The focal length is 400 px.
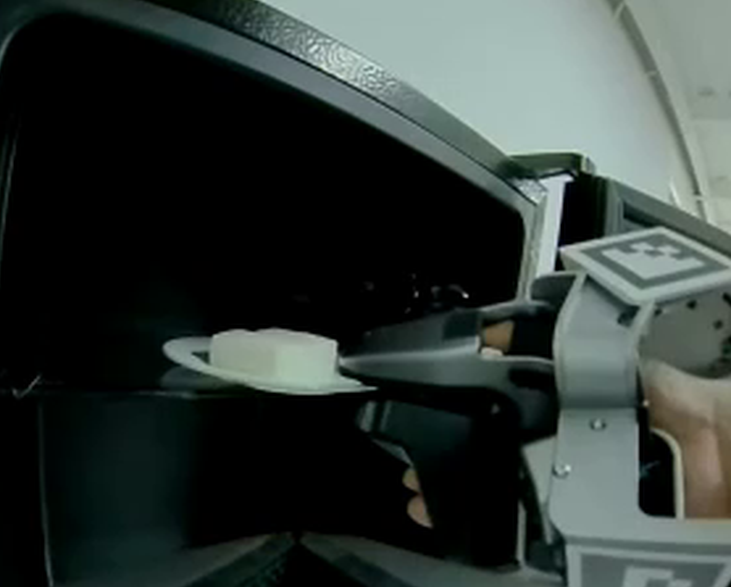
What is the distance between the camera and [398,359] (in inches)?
7.21

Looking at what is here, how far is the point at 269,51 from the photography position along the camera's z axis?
0.483ft

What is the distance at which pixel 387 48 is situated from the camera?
0.694 m

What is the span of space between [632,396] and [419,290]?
0.196m

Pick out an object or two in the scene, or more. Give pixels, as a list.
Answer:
- white plate (190, 359)

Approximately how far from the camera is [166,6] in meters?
0.119

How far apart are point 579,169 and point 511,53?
88.3 cm

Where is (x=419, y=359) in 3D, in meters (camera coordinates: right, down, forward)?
(0.025, 0.029, 0.179)

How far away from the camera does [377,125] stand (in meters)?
0.185

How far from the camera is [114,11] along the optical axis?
10.8 centimetres

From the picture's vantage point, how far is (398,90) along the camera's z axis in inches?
7.55

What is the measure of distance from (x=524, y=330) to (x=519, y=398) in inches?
1.42

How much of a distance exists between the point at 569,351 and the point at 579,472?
0.043 m

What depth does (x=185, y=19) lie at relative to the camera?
12.4 cm

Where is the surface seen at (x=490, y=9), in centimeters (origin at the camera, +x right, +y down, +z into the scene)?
(32.8, -71.1, 90.3)
